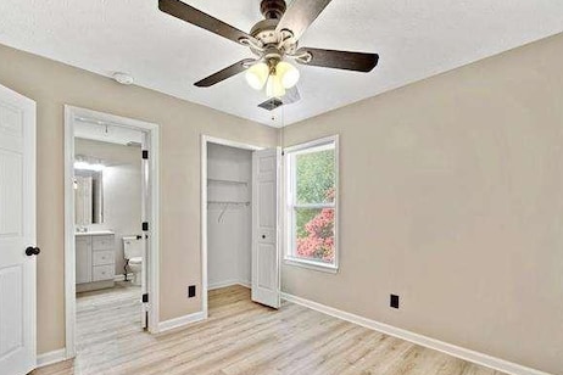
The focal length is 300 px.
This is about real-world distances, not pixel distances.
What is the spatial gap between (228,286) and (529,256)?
12.9ft

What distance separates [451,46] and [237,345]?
3022 mm

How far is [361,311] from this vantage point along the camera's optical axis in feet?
10.3

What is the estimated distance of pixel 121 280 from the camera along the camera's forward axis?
200 inches

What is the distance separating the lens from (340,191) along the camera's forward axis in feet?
11.4

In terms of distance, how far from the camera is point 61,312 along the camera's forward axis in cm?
242

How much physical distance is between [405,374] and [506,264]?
115 cm

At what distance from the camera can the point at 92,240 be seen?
452 centimetres

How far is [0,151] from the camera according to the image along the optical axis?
2.05m

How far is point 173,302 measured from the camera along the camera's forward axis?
305 cm

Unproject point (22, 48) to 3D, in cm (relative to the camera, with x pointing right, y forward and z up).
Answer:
(-194, 238, 103)

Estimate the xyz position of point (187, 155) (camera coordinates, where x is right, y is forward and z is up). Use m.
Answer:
(-1.02, 3.32, 0.33)

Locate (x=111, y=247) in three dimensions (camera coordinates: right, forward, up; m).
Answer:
(-2.66, 4.67, -0.97)

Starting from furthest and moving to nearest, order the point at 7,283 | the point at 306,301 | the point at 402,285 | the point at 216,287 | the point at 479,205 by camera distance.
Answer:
1. the point at 216,287
2. the point at 306,301
3. the point at 402,285
4. the point at 479,205
5. the point at 7,283

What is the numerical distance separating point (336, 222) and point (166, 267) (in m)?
1.93

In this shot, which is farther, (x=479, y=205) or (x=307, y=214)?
(x=307, y=214)

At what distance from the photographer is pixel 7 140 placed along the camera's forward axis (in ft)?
6.90

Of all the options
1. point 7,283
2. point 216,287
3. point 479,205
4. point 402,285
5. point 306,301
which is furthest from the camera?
point 216,287

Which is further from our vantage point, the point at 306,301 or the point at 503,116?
the point at 306,301

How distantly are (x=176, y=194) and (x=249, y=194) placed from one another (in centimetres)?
201

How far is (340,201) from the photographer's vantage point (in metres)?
3.46

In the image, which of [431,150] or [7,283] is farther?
[431,150]

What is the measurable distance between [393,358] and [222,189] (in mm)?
3413
